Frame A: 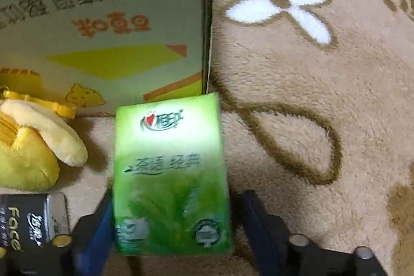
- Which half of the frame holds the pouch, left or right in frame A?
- left
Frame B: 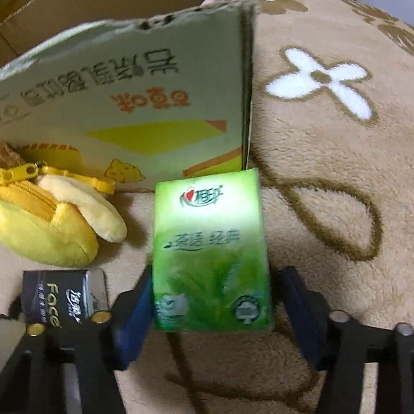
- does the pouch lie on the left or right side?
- left
